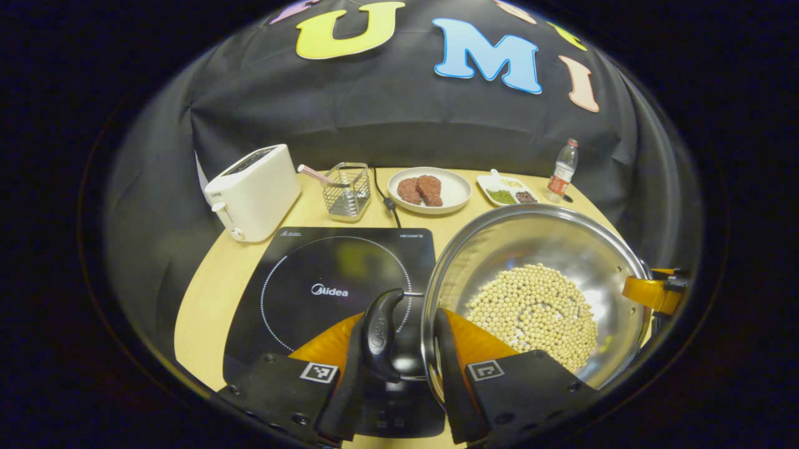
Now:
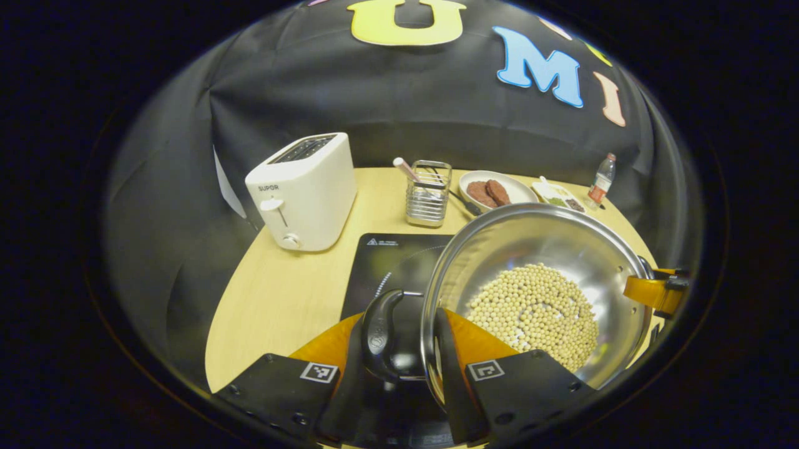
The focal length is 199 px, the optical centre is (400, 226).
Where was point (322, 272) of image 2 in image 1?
hidden
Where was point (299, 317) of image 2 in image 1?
hidden
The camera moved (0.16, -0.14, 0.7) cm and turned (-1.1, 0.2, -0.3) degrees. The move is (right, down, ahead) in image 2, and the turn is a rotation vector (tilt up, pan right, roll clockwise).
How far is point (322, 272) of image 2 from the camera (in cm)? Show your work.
Match in image 1: hidden, so can't triangulate
Depth by eye ≈ 28.5 cm
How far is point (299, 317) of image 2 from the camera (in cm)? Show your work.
Match in image 1: hidden, so can't triangulate
Depth by eye ≈ 22.7 cm
